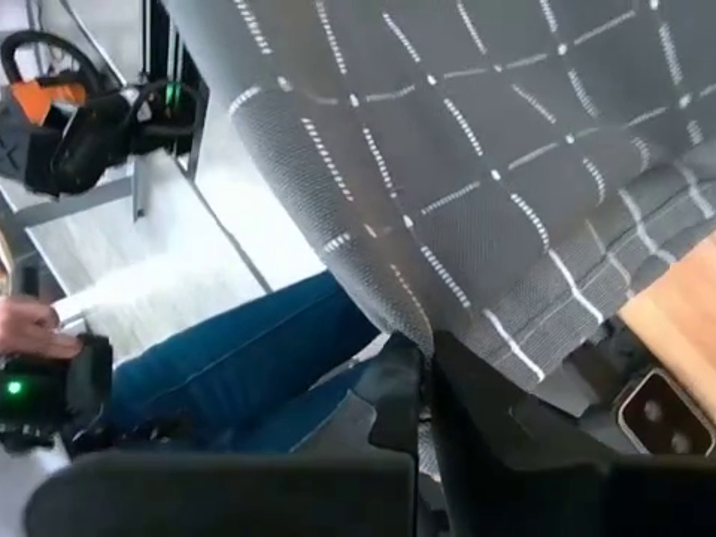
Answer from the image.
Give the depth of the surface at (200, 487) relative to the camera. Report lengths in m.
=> The depth is 0.03 metres.
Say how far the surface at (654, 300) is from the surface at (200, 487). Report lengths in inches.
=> I get 10 inches.
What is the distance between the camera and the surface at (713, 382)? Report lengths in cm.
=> About 22 centimetres from the camera.
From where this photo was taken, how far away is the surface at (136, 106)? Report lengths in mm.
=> Maybe 496 millimetres.
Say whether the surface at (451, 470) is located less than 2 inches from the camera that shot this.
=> No.
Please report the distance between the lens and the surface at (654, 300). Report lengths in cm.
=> That's 23 centimetres.
